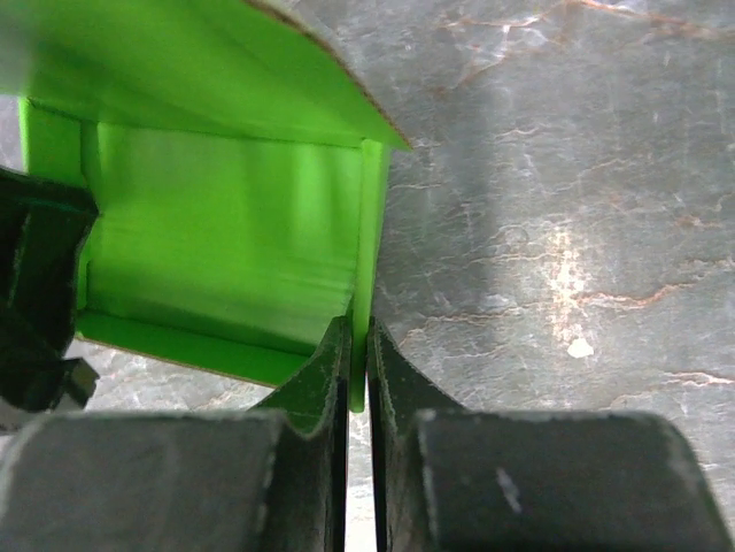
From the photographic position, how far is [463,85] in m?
0.14

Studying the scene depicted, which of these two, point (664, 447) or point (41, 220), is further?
point (41, 220)

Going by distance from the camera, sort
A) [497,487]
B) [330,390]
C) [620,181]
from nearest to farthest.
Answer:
[497,487]
[330,390]
[620,181]

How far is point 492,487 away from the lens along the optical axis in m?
0.03

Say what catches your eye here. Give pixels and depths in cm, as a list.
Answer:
- lime-green paper box (217, 229): 16.1 cm

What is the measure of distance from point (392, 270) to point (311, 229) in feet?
0.10

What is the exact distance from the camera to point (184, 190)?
0.16 metres

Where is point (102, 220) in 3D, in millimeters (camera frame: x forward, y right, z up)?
(171, -101, 22)

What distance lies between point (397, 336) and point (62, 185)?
0.423 ft

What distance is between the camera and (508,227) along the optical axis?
143 millimetres

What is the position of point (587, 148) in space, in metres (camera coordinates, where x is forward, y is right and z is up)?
(0.134, 0.067, 0.038)

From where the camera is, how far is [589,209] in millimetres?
137

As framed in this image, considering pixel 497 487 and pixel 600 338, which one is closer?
pixel 497 487

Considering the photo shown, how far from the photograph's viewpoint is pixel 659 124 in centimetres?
12.9

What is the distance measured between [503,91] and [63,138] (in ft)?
0.51

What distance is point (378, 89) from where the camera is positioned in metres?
0.15

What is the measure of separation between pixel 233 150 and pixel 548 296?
4.54 inches

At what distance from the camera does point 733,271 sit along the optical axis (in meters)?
0.13
